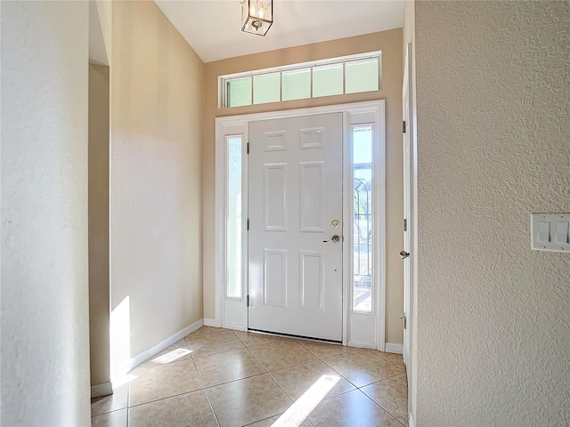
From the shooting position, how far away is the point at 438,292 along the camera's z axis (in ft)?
4.07

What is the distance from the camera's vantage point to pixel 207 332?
279cm

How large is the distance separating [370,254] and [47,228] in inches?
85.4

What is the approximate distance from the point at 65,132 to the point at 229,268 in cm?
222

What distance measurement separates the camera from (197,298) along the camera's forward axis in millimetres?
2887

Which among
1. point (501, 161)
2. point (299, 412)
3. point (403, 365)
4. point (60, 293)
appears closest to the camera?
point (60, 293)

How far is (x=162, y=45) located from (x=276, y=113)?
1045mm

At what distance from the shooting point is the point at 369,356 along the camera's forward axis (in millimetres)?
2318

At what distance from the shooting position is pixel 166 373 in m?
2.09

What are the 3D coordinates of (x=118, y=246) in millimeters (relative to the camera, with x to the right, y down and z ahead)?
(-1113, 223, 2006)

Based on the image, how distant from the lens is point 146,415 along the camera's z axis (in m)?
1.65

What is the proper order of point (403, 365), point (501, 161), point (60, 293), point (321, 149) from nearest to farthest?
point (60, 293), point (501, 161), point (403, 365), point (321, 149)

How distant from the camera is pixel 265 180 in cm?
274

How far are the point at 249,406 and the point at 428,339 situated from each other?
110 cm

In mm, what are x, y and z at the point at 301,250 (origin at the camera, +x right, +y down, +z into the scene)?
(144, 324, 2635)

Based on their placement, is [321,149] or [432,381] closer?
[432,381]

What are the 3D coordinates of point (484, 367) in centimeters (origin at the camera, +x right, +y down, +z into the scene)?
(78, 60, 118)

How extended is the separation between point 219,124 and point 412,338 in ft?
7.88

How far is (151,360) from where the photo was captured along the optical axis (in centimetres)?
226

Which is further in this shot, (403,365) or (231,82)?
(231,82)

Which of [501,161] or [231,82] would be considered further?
[231,82]

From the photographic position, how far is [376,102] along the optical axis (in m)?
2.40

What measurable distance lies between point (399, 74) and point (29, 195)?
2.46 meters
